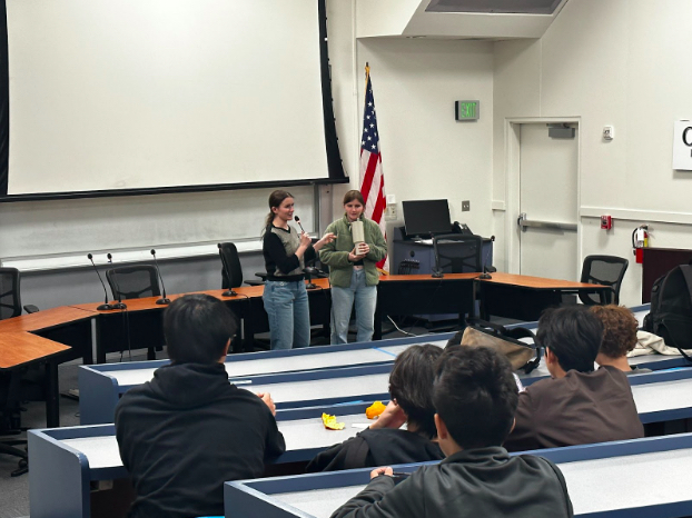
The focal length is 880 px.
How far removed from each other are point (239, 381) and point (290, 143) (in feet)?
16.7

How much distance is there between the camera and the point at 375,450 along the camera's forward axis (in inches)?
101

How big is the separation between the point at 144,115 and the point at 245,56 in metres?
1.16

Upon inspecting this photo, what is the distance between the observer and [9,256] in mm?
7398

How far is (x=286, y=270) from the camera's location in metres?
6.13

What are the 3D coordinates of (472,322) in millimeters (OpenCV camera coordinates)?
(1121, 568, 7801)

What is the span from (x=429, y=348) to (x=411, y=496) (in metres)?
0.96

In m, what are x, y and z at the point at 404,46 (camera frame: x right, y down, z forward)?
(0.62, -2.25, 9.29)

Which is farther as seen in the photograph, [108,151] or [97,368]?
[108,151]

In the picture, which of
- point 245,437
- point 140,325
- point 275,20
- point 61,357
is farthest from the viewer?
point 275,20

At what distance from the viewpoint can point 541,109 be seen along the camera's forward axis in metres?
9.32

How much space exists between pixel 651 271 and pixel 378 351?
3.30 m

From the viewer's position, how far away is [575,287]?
7.29 metres

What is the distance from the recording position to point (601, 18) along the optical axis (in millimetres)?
8555

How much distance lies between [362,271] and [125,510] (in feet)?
11.9

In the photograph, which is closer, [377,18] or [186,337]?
[186,337]

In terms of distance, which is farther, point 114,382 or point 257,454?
point 114,382

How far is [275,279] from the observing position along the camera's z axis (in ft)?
20.6

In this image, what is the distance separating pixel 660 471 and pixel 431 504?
4.30 feet

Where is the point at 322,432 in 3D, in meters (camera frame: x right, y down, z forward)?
(-0.09, 0.64, 3.24)

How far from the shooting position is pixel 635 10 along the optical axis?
8195mm

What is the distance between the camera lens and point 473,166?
32.5 feet

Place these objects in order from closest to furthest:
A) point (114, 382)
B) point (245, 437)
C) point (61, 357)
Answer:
point (245, 437) < point (114, 382) < point (61, 357)
